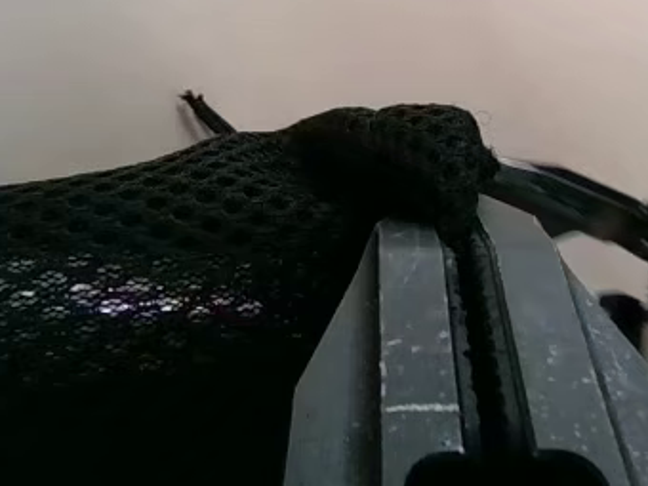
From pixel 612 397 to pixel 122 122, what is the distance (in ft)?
0.51

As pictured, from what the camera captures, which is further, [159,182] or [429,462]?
[159,182]

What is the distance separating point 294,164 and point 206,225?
0.01m

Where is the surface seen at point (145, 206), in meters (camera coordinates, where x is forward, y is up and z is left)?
(0.106, 0.005, 0.024)

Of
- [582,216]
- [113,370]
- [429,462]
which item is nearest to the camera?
[429,462]

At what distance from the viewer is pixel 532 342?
65mm

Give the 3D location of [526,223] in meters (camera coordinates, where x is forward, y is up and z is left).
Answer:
(0.082, 0.002, -0.022)

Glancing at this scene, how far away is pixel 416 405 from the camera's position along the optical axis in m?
0.06

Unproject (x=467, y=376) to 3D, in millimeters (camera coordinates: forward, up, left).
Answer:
(66, -11, -12)

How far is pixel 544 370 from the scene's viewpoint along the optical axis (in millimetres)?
63

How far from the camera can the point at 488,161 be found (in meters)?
0.09

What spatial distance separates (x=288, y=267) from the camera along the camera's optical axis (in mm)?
97

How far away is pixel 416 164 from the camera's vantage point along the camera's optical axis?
8.6cm

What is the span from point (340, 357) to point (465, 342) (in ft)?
0.04

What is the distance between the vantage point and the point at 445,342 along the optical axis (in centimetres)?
6.5

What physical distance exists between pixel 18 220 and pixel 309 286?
0.04 meters

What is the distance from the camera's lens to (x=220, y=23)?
0.741 feet

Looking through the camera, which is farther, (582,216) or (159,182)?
(582,216)

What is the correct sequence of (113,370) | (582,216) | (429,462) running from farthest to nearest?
(582,216)
(113,370)
(429,462)

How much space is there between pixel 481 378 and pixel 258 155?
0.06 metres

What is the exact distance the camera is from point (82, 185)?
112mm
